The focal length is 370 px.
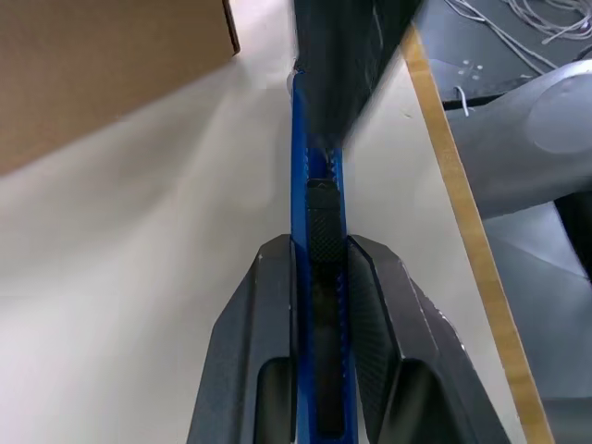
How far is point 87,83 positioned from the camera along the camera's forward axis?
0.114 m

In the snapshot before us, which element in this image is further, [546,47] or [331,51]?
[546,47]

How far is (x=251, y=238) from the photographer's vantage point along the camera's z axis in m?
0.116

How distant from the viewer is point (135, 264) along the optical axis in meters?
0.117

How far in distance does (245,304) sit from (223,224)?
5.4cm

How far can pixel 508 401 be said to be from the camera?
0.321 ft

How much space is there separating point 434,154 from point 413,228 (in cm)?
2.9

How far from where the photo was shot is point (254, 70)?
0.469 feet

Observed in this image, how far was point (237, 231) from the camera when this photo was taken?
117 mm

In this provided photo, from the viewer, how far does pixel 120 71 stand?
117mm

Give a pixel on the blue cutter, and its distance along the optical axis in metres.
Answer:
(316,213), 0.094 metres

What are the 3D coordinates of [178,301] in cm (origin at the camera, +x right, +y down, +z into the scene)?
(-3.5, 2.4, 11.0)

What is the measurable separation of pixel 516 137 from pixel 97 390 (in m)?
0.279

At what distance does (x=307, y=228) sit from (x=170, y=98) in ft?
0.276

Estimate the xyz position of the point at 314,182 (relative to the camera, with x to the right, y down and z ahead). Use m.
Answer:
(0.005, -0.011, 0.099)

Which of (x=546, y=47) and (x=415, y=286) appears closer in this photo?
(x=415, y=286)

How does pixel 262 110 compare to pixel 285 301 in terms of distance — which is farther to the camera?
pixel 262 110

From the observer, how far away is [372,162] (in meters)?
0.125
